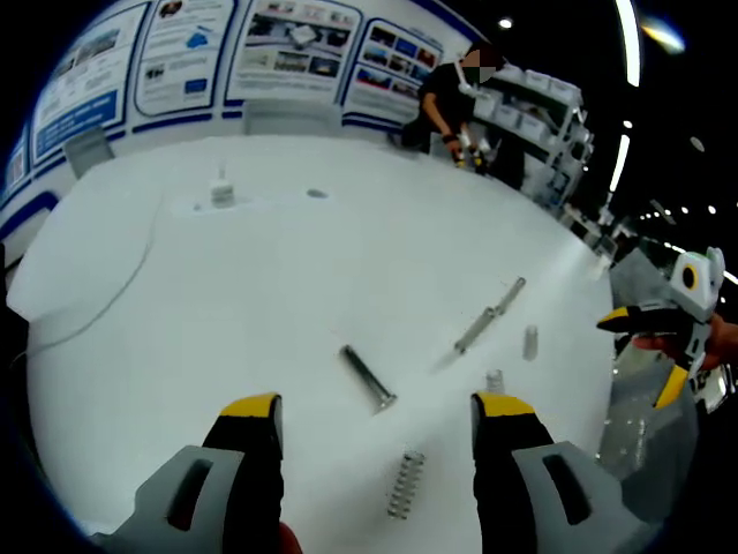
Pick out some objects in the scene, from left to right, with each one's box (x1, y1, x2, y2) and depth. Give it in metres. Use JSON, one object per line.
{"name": "gray chair", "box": [243, 99, 342, 137], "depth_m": 0.688}
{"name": "silver metal rod", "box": [340, 345, 397, 411], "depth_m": 0.171}
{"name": "silver metal rod", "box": [454, 277, 526, 354], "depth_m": 0.200}
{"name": "small metal cylinder", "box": [454, 307, 497, 354], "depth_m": 0.200}
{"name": "white storage bin", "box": [474, 91, 502, 121], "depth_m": 1.961}
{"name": "white storage bin", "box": [494, 105, 521, 129], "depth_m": 1.846}
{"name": "white storage bin", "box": [519, 113, 549, 143], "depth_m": 1.685}

